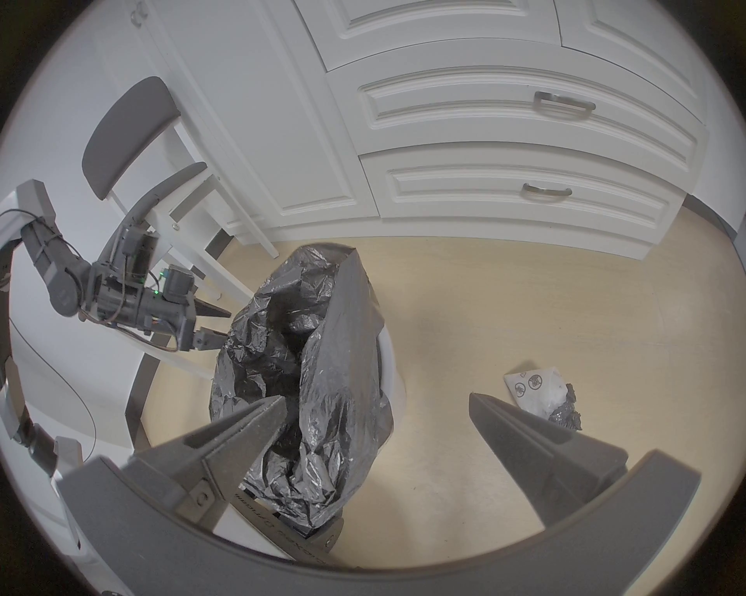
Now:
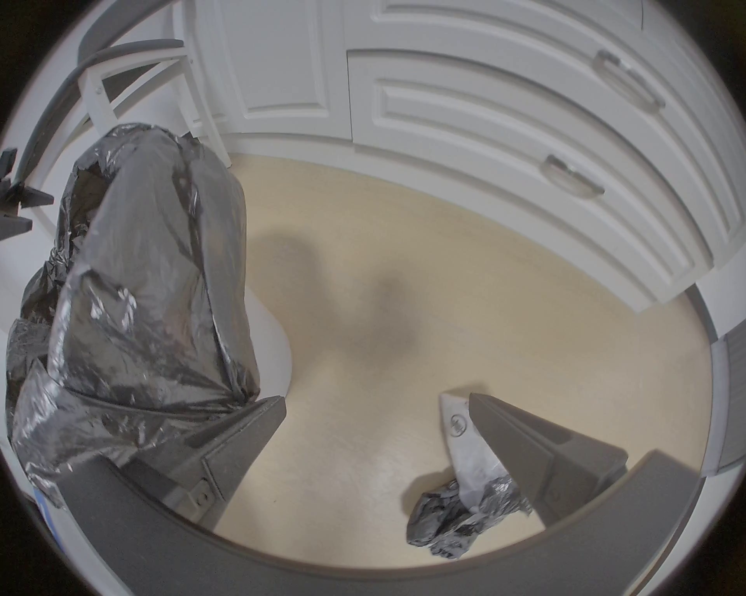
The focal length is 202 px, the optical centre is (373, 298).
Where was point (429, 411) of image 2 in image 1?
[500, 389]
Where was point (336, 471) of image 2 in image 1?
[452, 448]
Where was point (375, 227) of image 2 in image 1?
[421, 277]
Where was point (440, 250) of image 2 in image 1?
[471, 279]
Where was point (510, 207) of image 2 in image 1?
[510, 227]
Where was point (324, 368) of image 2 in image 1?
[423, 383]
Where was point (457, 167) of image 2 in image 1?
[463, 214]
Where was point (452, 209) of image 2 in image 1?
[469, 243]
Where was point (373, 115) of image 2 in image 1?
[392, 196]
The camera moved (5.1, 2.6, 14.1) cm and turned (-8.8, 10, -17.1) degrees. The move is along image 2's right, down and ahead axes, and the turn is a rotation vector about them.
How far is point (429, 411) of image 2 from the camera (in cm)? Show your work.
Same point in image 1: (500, 389)
Lens distortion: too large to triangulate
Depth ≈ 22.2 cm
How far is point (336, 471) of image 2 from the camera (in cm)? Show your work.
Same point in image 1: (452, 448)
Lens distortion: too large to triangulate
Depth ≈ 18.9 cm
